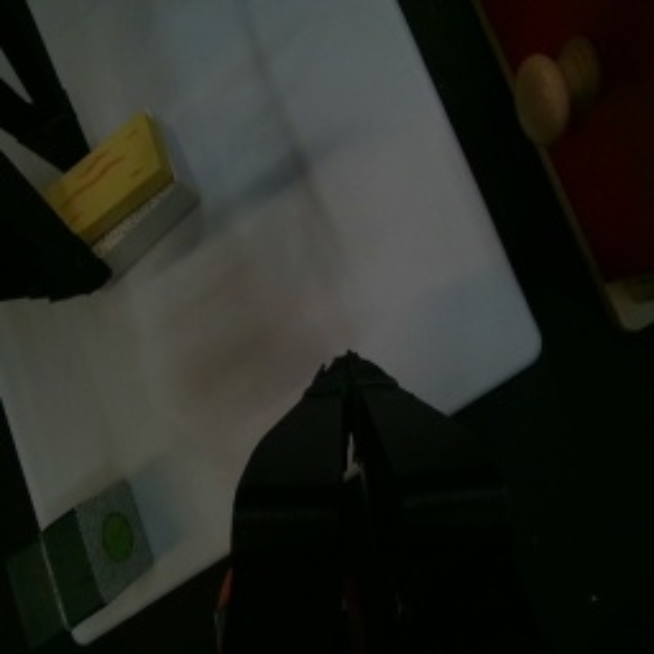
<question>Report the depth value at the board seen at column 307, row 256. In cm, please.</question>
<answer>Around 19.4 centimeters.</answer>
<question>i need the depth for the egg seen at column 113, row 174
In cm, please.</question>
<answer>The camera is 17.9 centimeters from the egg seen at column 113, row 174.</answer>
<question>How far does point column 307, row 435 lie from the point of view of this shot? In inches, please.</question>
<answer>About 3.6 inches.</answer>
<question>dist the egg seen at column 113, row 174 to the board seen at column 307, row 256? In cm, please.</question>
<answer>Somewhere around 9.2 centimeters.</answer>
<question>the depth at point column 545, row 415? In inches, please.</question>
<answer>The depth is 7.0 inches.</answer>
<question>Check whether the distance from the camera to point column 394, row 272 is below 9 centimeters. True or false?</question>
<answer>False.</answer>
